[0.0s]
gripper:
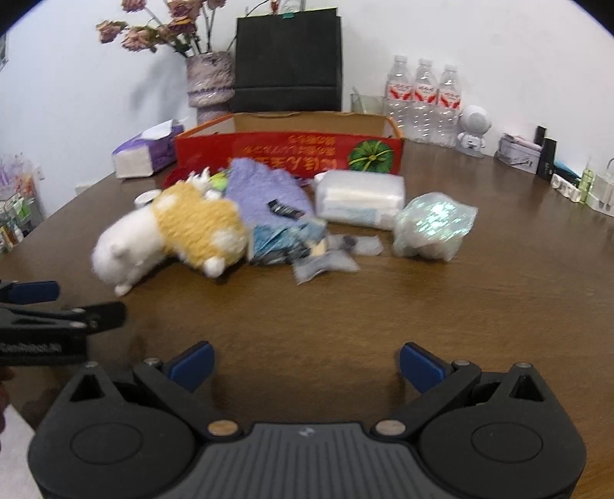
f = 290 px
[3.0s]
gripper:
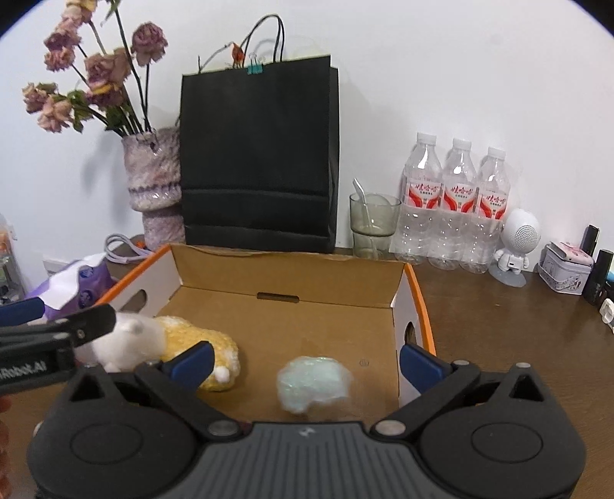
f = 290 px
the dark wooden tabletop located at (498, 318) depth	34.9 cm
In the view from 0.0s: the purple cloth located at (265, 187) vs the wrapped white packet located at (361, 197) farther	the purple cloth
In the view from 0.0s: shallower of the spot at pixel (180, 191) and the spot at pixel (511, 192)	the spot at pixel (180, 191)
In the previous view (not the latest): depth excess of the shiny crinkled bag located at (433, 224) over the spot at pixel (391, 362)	4.6 cm
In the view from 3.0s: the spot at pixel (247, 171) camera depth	40.7 cm
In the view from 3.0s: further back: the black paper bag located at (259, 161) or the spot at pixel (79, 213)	the spot at pixel (79, 213)
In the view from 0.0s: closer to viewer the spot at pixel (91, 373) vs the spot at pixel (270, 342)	the spot at pixel (91, 373)
